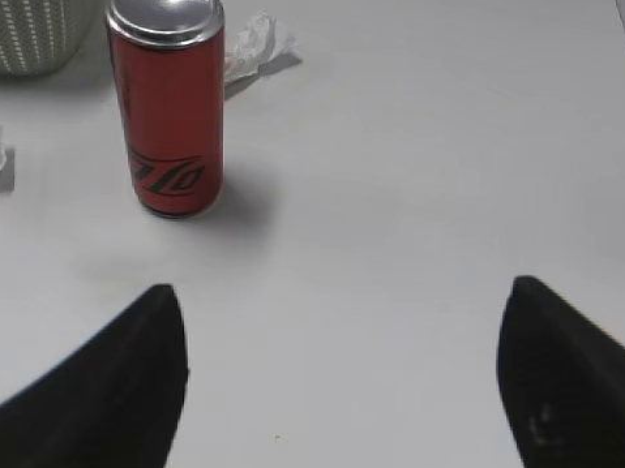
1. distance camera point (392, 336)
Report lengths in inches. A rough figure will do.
15
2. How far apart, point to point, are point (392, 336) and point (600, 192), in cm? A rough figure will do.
21
